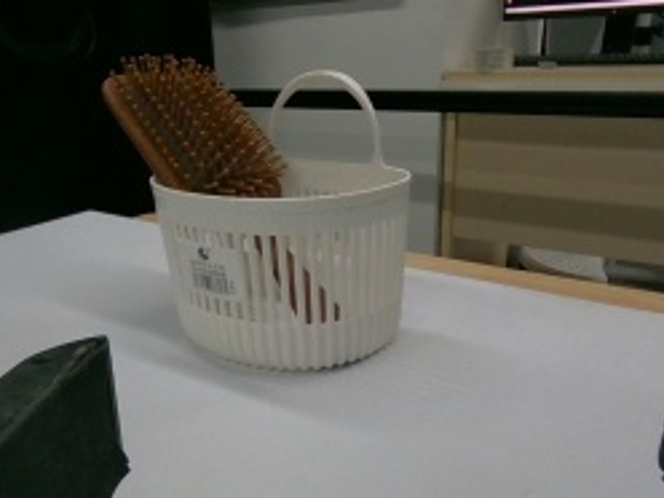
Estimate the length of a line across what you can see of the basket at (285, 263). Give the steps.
Actual size ≈ 14.0 cm
Edge pixels: (166, 249), (408, 202)
Apparent size = √((408 - 166)² + (249 - 202)²) = 247 px
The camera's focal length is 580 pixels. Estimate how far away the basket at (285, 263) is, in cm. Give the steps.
Depth = focal length × actual size / apparent size = 580 × 14.0 / 247 = 32.9 cm
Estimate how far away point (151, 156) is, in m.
0.355
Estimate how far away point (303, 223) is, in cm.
29.1
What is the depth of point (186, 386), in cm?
32.3
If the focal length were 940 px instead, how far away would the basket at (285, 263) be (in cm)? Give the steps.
Depth = focal length × actual size / apparent size = 940 × 14.0 / 247 = 53.3 cm
